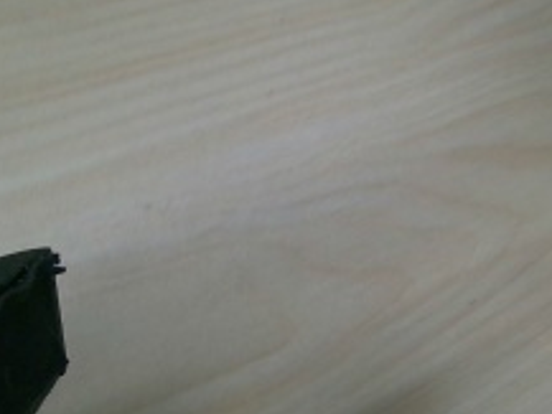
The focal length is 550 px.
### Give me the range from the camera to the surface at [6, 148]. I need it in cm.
14.0 cm.

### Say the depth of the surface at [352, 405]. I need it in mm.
122 mm.

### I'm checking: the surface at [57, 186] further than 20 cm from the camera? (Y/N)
N.

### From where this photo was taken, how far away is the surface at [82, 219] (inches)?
5.3 in.

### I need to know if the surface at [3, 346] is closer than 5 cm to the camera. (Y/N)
N.

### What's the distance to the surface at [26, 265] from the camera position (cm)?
7.9 cm.

